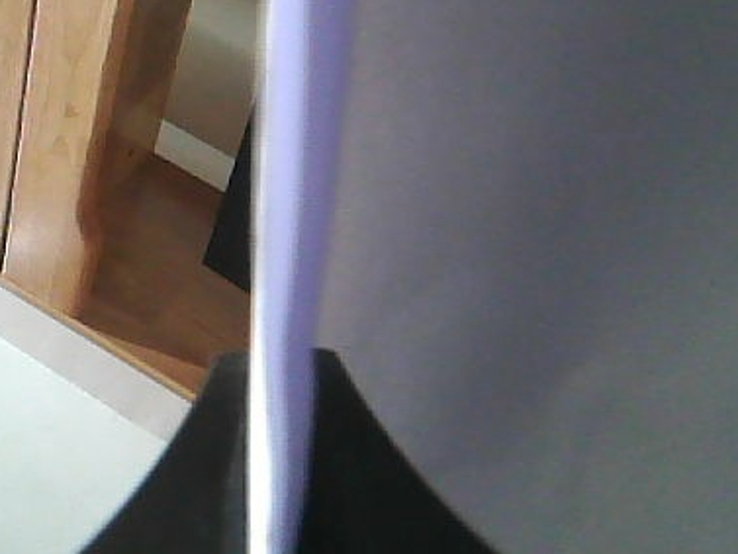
Prompt: Farther one, the surface at (x=320, y=494) or the surface at (x=394, y=284)?
A. the surface at (x=320, y=494)
B. the surface at (x=394, y=284)
Response: B

Prompt: The surface at (x=337, y=380) and the surface at (x=648, y=535): which one is nearer to the camera?
A. the surface at (x=337, y=380)
B. the surface at (x=648, y=535)
Response: A

Prompt: depth of the surface at (x=735, y=161)
A. 15.2 centimetres
B. 22.6 centimetres
C. 33.4 centimetres
Response: B

Prompt: Range to the surface at (x=251, y=369)?
A. 7.6 centimetres
B. 11.2 centimetres
Response: B

Prompt: Along the viewing direction, how far away is the surface at (x=367, y=457)?
A. 9.4 centimetres
B. 18.7 centimetres
C. 74.6 centimetres
D. 37.3 centimetres
Response: A

Prompt: Based on this photo, what's the distance between the surface at (x=735, y=161) and the surface at (x=648, y=535)?
A. 11.6 centimetres
B. 19.7 centimetres
Response: A

